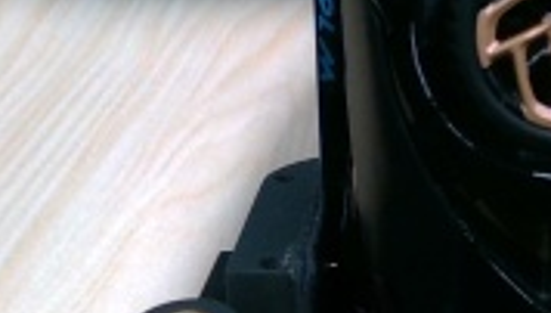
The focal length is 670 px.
How far are the surface at column 546, row 221 and the toy car at column 484, row 106 from each other? Tell me briefly.
It's about 1.4 cm.
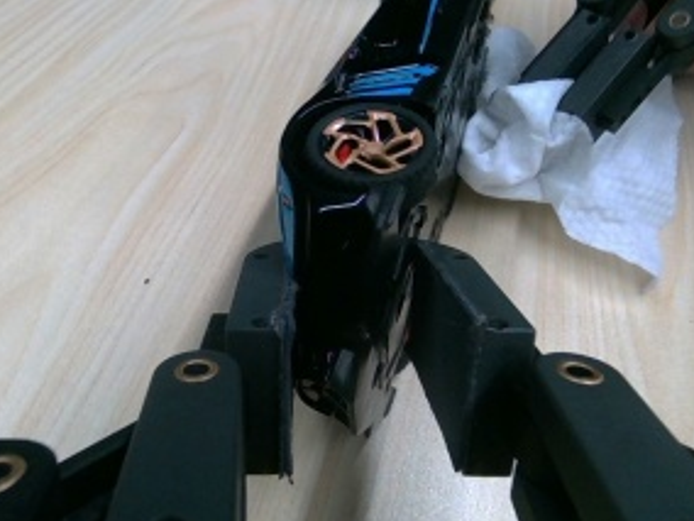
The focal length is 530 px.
How far are the surface at column 233, row 465 and the toy car at column 389, row 128 from each other? Tell me briefly.
It's about 5.7 cm.
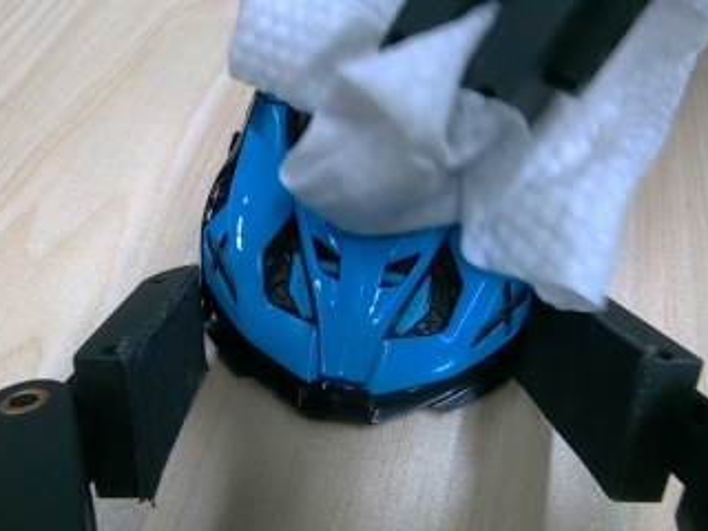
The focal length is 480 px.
How far are the toy car at column 359, row 310 and the surface at column 25, row 125 from each other? Tell me briefly.
It's about 12.3 cm.
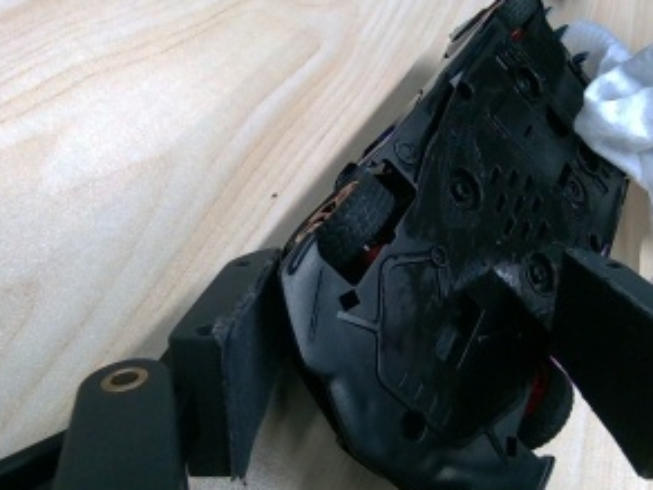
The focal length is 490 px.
How far are the black plastic toy car at column 464, row 218 and the surface at column 571, row 435 from each other? Tell me briefly.
It's about 7.5 cm.
